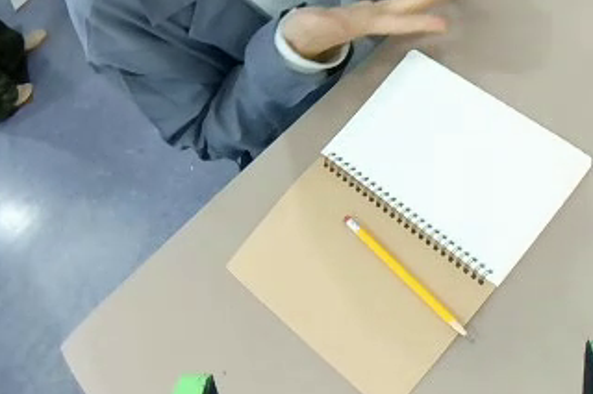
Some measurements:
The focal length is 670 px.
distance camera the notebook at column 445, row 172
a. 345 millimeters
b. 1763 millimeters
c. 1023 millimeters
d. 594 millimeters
d
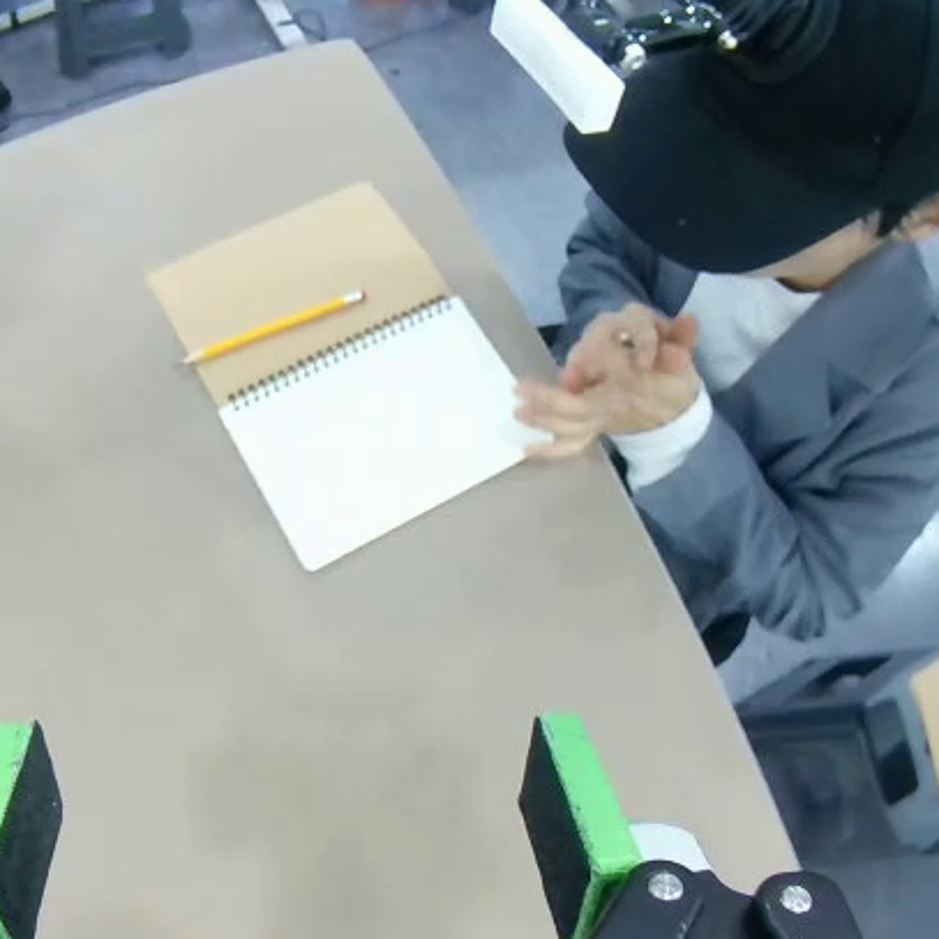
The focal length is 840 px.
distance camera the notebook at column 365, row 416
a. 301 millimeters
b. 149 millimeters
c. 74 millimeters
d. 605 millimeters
d
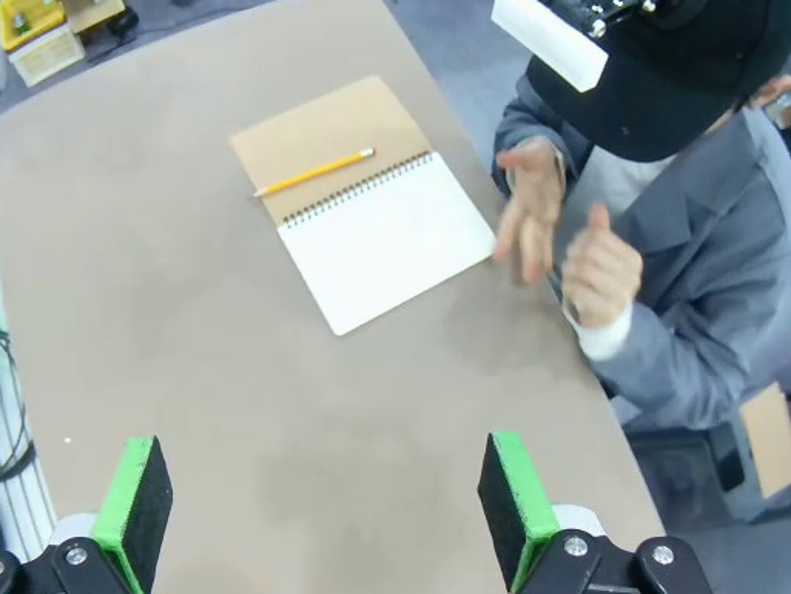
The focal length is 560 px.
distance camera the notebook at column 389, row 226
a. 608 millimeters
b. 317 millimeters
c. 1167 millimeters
a
